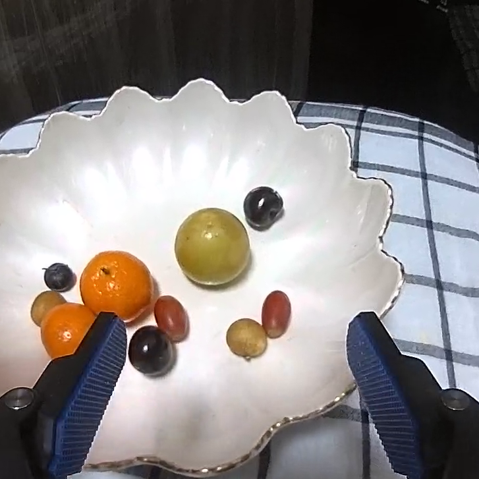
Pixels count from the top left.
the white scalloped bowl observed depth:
0.321 metres
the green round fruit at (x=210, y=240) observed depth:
0.242 metres
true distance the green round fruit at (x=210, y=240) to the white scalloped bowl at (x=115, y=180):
0.122 metres
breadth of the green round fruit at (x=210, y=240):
0.046 metres
